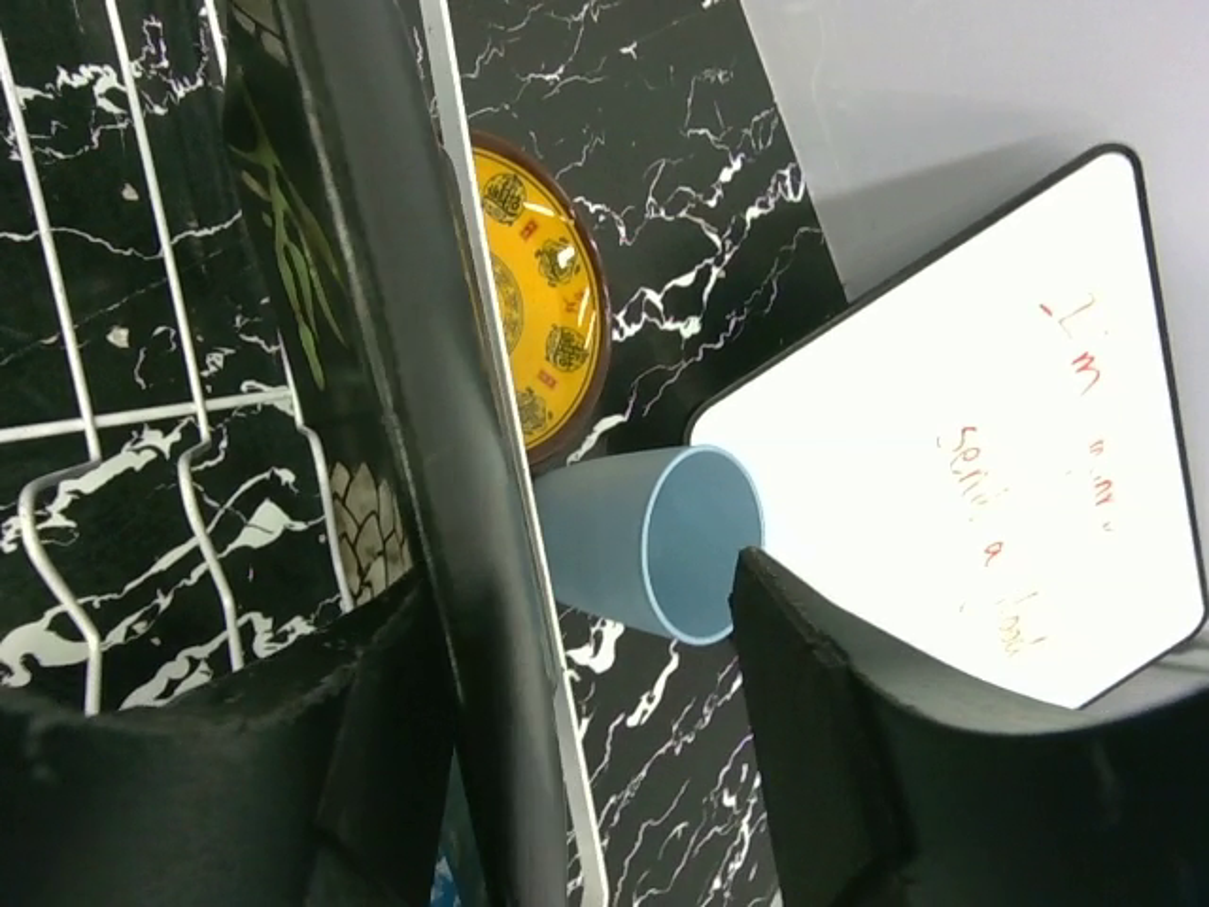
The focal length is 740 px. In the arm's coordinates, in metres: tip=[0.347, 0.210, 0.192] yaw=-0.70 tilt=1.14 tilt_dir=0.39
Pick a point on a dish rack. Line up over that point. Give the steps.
Dish rack: pixel (195, 405)
Where the gripper would land: (275, 539)
Offset right in the picture ≈ -0.029 m
Offset up in the picture ≈ 0.049 m
Picture right, in the arm's axes = (cos(yaw), sin(yaw)) = (cos(-0.70), sin(-0.70)) = (0.765, -0.644)
Picture up, in the arm's axes = (-sin(yaw), cos(yaw)) = (0.644, 0.765)
Move = offset right × picture right + offset up × picture up = -0.029 × (0.765, -0.644) + 0.049 × (0.644, 0.765) = (0.009, 0.056) m
Target = tip + move = (0.347, 0.210) + (0.009, 0.056) = (0.356, 0.266) m
Length of the move = √(0.009² + 0.056²) = 0.057 m
Lined up before the move (within 0.02 m)? 0.057 ≥ 0.02, so no
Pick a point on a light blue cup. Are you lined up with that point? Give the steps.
Light blue cup: pixel (682, 509)
Where the gripper would land: (275, 539)
Offset right in the picture ≈ 0.150 m
Offset up in the picture ≈ 0.010 m
Picture right, in the arm's axes = (cos(yaw), sin(yaw)) = (cos(-0.70), sin(-0.70)) = (0.765, -0.644)
Picture up, in the arm's axes = (-sin(yaw), cos(yaw)) = (0.644, 0.765)
Move = offset right × picture right + offset up × picture up = 0.150 × (0.765, -0.644) + 0.010 × (0.644, 0.765) = (0.121, -0.089) m
Target = tip + move = (0.347, 0.210) + (0.121, -0.089) = (0.468, 0.121) m
Length of the move = √(0.121² + (-0.089)²) = 0.150 m
Lined up (within 0.02 m)? 0.150 ≥ 0.02, so no
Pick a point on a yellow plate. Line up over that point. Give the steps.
Yellow plate: pixel (552, 291)
Where the gripper would land: (275, 539)
Offset right in the picture ≈ 0.128 m
Offset up in the picture ≈ 0.118 m
Picture right, in the arm's axes = (cos(yaw), sin(yaw)) = (cos(-0.70), sin(-0.70)) = (0.765, -0.644)
Picture up, in the arm's axes = (-sin(yaw), cos(yaw)) = (0.644, 0.765)
Move = offset right × picture right + offset up × picture up = 0.128 × (0.765, -0.644) + 0.118 × (0.644, 0.765) = (0.174, 0.008) m
Target = tip + move = (0.347, 0.210) + (0.174, 0.008) = (0.521, 0.218) m
Length of the move = √(0.174² + 0.008²) = 0.174 m
Lined up before the move (within 0.02 m)? 0.174 ≥ 0.02, so no
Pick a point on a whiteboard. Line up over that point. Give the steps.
Whiteboard: pixel (964, 454)
Where the gripper would land: (275, 539)
Offset right in the picture ≈ 0.365 m
Offset up in the picture ≈ 0.042 m
Picture right, in the arm's axes = (cos(yaw), sin(yaw)) = (cos(-0.70), sin(-0.70)) = (0.765, -0.644)
Picture up, in the arm's axes = (-sin(yaw), cos(yaw)) = (0.644, 0.765)
Move = offset right × picture right + offset up × picture up = 0.365 × (0.765, -0.644) + 0.042 × (0.644, 0.765) = (0.306, -0.203) m
Target = tip + move = (0.347, 0.210) + (0.306, -0.203) = (0.653, 0.007) m
Length of the move = √(0.306² + (-0.203)²) = 0.367 m
Lined up before the move (within 0.02 m)? 0.367 ≥ 0.02, so no
